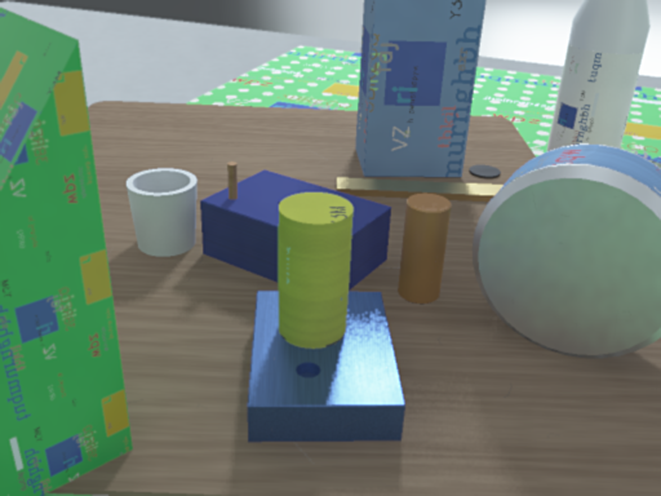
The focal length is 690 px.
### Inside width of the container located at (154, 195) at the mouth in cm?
2.9

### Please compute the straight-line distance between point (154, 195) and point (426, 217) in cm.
13.3

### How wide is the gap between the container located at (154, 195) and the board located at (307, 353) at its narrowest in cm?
7.4

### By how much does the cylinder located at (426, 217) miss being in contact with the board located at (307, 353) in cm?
2.3

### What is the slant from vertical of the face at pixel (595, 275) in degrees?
0

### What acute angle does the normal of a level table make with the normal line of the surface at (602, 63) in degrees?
90

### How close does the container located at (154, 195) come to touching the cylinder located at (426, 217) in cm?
10.9

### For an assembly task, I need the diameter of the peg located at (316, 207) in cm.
2.7

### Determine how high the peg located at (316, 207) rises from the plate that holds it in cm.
5.3

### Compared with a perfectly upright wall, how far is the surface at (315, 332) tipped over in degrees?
0

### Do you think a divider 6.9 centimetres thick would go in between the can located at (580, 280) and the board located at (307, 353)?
no

